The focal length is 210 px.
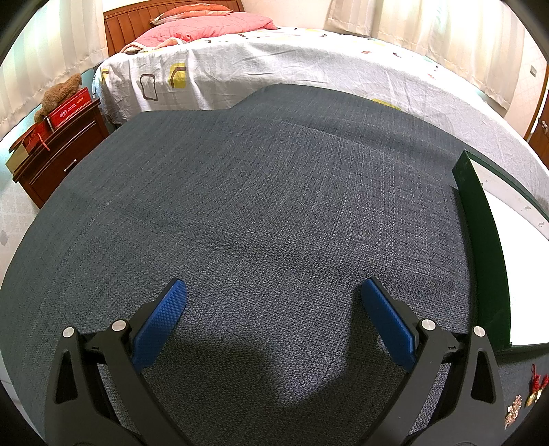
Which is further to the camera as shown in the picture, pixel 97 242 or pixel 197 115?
pixel 197 115

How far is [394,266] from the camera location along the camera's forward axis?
0.387ft

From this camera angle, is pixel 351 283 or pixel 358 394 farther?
pixel 351 283

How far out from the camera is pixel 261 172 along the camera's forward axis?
0.545 feet

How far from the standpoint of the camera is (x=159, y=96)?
534mm

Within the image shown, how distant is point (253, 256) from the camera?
123 millimetres

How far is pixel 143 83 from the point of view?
518 mm

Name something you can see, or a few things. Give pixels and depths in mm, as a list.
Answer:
- cloth-covered table (274,188): 155 mm

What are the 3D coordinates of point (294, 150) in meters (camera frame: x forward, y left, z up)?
(0.184, -0.018, 0.064)

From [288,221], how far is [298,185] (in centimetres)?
3.5

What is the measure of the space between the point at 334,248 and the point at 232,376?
9.4 centimetres

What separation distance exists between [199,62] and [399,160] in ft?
1.790

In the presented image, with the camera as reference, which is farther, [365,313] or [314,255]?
[314,255]

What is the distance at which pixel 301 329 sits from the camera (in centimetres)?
9.8

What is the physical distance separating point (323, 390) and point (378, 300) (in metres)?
0.053

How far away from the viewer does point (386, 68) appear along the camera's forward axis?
0.957 ft

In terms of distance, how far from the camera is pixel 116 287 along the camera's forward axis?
10.6 centimetres

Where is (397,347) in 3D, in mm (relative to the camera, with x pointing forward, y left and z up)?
(63, -50, -51)
